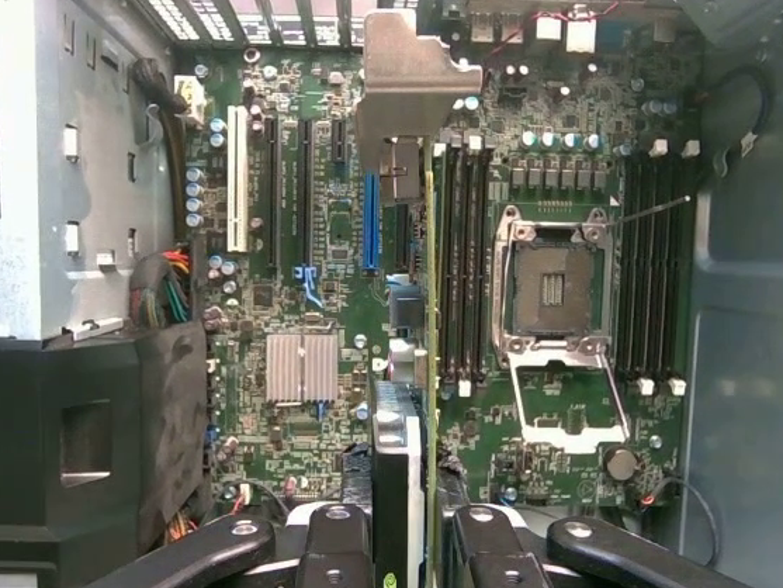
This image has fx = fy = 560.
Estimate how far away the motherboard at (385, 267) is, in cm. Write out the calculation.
Actual span ≈ 30.6 cm
Edges: (205, 267), (689, 267)
Span in the image = 689 − 205 = 484 px
Depth = focal length × actual span ÷ span in the image = 560 × 30.6 ÷ 484 = 35.4 cm
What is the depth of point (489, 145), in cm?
33.8
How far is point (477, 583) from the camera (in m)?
0.085
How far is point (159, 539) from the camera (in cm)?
26.9
